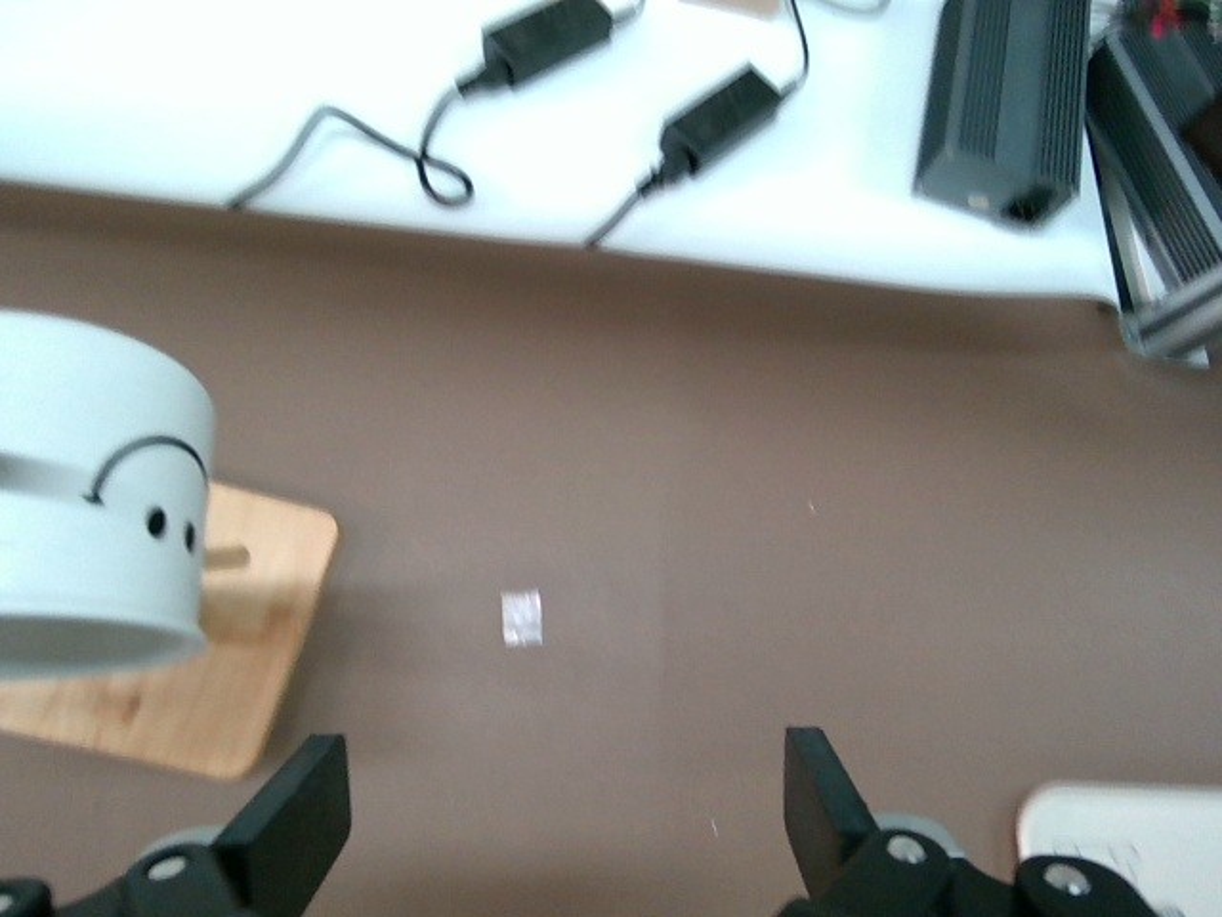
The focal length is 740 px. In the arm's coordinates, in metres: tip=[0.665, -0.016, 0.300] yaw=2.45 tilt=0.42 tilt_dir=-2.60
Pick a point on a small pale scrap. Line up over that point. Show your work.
Small pale scrap: at (520, 606)
Going straight down, the gripper lands at: (531, 721)
Offset right in the picture ≈ -0.008 m
Offset up in the picture ≈ 0.070 m
Picture right, in the arm's axes = (cos(yaw), sin(yaw)) = (cos(2.45), sin(2.45)) = (-0.770, 0.638)
Picture up, in the arm's axes = (-sin(yaw), cos(yaw)) = (-0.638, -0.770)
Move = offset right · picture right + offset up · picture up = -0.008 · (-0.770, 0.638) + 0.070 · (-0.638, -0.770) = (-0.039, -0.059) m
New position = tip + move = (0.665, -0.016) + (-0.039, -0.059) = (0.626, -0.075) m
Length of the move = √((-0.039)² + (-0.059)²) = 0.071 m
Lined up before the move (within 0.02 m)? 0.071 ≥ 0.02, so no
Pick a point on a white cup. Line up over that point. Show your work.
White cup: at (104, 419)
Going straight down, the gripper lands at: (531, 721)
Offset right in the picture ≈ -0.126 m
Offset up in the picture ≈ 0.085 m
Picture right, in the arm's axes = (cos(yaw), sin(yaw)) = (cos(2.45), sin(2.45)) = (-0.770, 0.638)
Picture up, in the arm's axes = (-sin(yaw), cos(yaw)) = (-0.638, -0.770)
Move = offset right · picture right + offset up · picture up = -0.126 · (-0.770, 0.638) + 0.085 · (-0.638, -0.770) = (0.043, -0.146) m
New position = tip + move = (0.665, -0.016) + (0.043, -0.146) = (0.708, -0.162) m
Length of the move = √(0.043² + (-0.146)²) = 0.152 m
Lined up before the move (within 0.02 m)? 0.152 ≥ 0.02, so no
